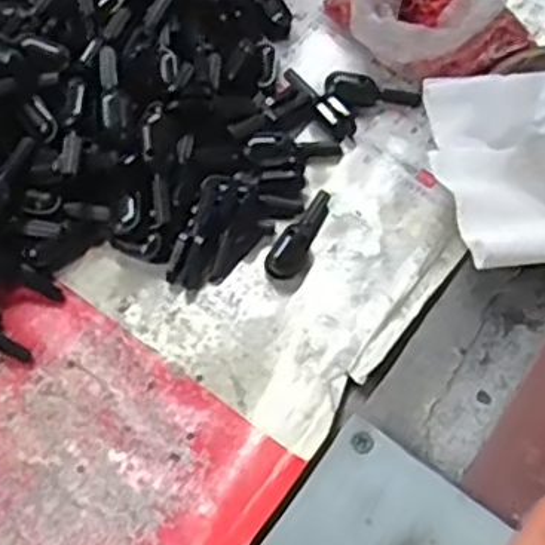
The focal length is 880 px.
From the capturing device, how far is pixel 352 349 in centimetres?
34.2

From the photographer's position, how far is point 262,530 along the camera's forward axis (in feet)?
1.035

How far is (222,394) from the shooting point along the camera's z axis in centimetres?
34.0

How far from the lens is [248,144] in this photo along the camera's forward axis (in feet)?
1.245

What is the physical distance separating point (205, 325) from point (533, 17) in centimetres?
21.9

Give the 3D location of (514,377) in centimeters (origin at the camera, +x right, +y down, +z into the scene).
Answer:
(9.4, 4.1, 33.9)

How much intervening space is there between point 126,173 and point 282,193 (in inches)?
2.59

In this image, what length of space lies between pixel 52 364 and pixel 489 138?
0.664ft

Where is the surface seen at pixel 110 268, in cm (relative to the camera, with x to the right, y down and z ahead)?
(-6.7, -0.2, 36.8)

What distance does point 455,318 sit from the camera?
1.156 ft

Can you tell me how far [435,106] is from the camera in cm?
36.6

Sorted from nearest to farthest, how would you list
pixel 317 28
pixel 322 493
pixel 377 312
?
pixel 322 493 → pixel 377 312 → pixel 317 28

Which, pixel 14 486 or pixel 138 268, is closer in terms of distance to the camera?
pixel 14 486

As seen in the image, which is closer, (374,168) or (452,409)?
(452,409)

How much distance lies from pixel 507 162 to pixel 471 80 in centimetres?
3.9

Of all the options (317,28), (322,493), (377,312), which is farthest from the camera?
(317,28)

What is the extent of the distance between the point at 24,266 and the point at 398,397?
15.7cm

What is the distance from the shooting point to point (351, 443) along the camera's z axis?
0.324 meters

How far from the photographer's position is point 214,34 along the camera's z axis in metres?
0.397

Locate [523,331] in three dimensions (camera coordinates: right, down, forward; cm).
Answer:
(10.1, 2.4, 34.8)

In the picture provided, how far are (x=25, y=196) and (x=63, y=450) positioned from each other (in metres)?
0.100

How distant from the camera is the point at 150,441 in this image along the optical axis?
1.092 ft

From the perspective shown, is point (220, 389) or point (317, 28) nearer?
point (220, 389)
